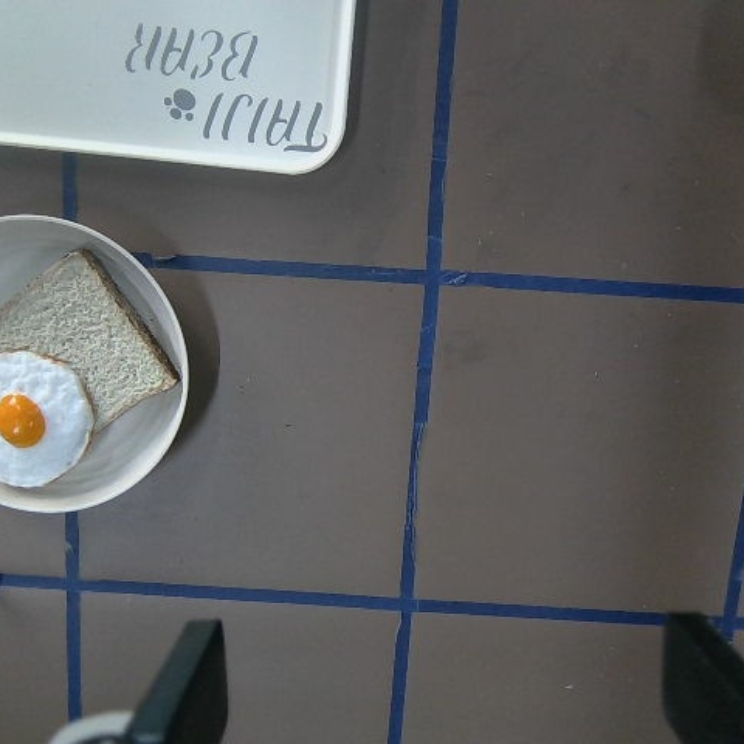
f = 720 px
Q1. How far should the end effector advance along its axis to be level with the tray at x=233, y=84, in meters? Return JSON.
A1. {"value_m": 0.330}

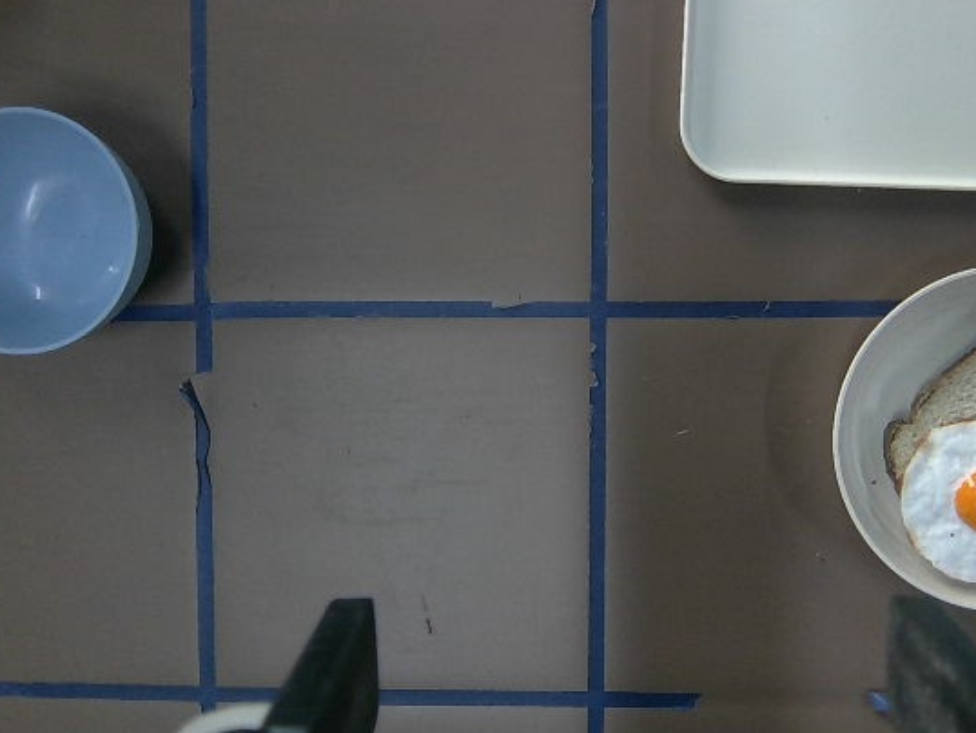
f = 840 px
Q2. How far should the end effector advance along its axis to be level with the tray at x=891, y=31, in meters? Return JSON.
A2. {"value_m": 0.359}

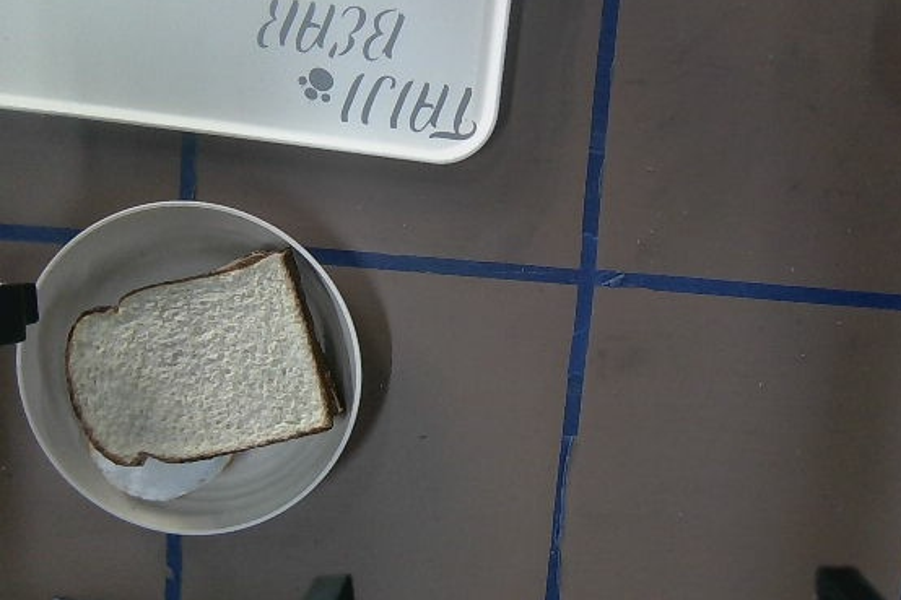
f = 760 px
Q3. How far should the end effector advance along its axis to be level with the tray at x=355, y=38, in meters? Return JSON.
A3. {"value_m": 0.308}

